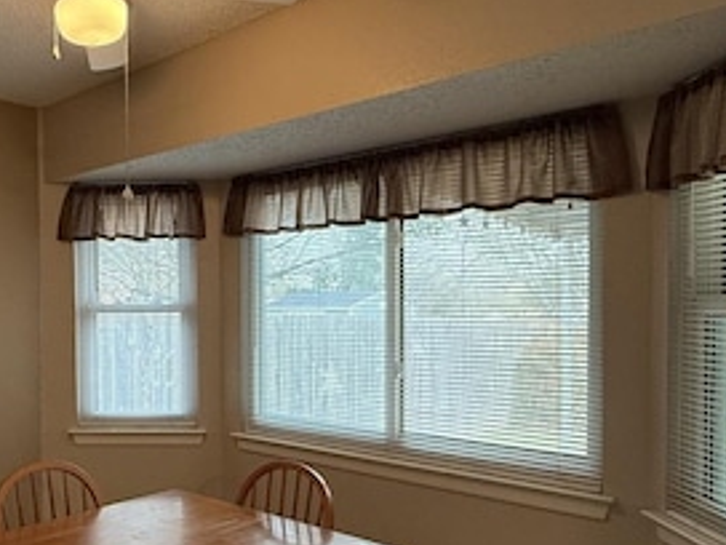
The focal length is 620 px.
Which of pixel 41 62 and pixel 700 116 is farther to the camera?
pixel 41 62

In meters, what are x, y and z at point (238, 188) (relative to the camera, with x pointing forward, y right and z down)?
(2.91, -0.62, -0.39)

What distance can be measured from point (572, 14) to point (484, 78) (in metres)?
0.26

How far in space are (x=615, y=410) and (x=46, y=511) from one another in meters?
2.32

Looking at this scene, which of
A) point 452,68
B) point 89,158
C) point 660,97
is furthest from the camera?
point 89,158

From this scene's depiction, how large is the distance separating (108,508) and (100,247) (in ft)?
4.43

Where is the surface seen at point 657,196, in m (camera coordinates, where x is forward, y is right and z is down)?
(2.16, 0.81, -0.21)

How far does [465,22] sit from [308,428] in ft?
5.68

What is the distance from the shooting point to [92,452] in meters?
2.75

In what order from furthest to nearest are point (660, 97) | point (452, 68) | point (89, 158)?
point (89, 158) > point (660, 97) > point (452, 68)

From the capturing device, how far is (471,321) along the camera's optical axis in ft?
8.13

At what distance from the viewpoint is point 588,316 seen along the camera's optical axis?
227cm

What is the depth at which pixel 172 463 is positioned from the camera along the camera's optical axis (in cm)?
282

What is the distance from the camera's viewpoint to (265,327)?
292cm

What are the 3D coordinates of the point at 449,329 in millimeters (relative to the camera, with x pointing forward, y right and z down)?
(2514, 278, 233)

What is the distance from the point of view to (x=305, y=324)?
2.83 m

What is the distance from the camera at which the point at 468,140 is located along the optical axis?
95.3 inches

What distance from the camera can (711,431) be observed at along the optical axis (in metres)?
1.97

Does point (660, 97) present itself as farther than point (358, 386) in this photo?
No

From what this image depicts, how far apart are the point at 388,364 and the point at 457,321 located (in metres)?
0.33

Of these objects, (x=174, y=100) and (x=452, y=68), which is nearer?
(x=452, y=68)

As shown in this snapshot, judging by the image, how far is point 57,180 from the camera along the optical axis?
2743 millimetres

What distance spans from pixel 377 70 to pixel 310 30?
29 centimetres
